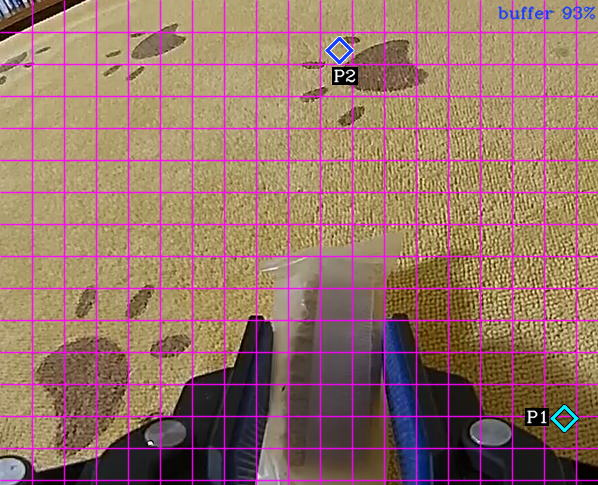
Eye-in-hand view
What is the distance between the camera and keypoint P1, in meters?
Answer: Approximately 0.114 m
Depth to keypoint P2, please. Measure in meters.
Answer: Approximately 0.251 m
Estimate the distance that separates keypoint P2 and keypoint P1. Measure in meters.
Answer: Approximately 0.199 m
